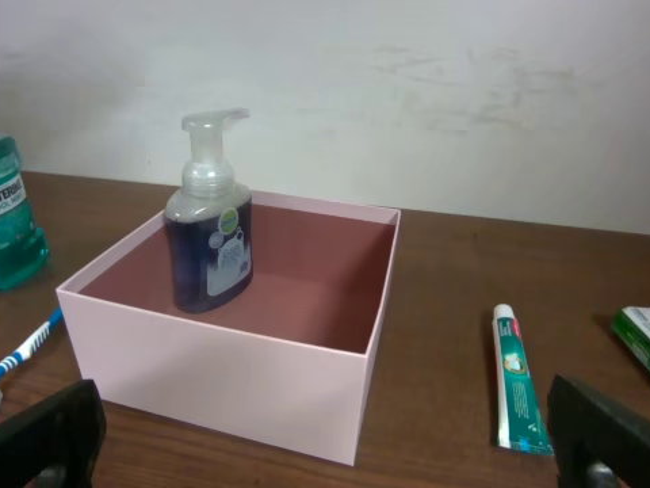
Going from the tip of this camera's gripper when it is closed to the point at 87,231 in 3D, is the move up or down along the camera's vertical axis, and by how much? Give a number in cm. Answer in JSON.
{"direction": "up", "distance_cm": 5.0}

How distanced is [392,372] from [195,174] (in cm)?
22.2

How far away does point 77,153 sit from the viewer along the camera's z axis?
66.2 cm

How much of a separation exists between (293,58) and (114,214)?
0.305 m

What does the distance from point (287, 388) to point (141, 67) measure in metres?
0.518

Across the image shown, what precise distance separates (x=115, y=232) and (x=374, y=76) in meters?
0.371

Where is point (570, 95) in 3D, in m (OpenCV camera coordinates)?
(0.293, -0.177, 0.528)

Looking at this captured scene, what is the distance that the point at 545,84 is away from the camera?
1.727 ft

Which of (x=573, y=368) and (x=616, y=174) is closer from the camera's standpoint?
(x=573, y=368)

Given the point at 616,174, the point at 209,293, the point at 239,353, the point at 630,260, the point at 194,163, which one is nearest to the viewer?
the point at 239,353

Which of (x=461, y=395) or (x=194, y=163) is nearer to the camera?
(x=461, y=395)

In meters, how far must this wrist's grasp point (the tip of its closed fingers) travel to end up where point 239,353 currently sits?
0.158

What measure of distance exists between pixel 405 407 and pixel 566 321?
20.2 centimetres

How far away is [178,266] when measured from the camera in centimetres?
37.0

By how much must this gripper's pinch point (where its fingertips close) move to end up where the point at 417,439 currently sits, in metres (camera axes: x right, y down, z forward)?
(0.064, 0.095, 0.198)

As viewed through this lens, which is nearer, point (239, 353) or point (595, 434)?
point (595, 434)

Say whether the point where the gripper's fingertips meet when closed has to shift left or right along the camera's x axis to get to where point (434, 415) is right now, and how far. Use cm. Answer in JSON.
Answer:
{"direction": "right", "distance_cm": 7.9}

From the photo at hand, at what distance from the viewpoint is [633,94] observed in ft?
1.697

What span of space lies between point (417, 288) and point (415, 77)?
26.7 cm

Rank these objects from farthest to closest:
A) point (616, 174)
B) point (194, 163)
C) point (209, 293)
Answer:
1. point (616, 174)
2. point (209, 293)
3. point (194, 163)

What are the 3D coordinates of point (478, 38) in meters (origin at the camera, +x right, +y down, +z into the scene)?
(0.179, -0.240, 0.514)

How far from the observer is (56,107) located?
0.630 metres

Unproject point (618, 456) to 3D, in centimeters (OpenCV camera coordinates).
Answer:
(4.9, 3.5, 7.4)

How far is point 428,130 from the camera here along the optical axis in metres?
0.573

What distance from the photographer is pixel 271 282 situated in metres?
0.442

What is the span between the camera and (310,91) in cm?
57.1

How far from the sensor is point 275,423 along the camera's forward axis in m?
0.268
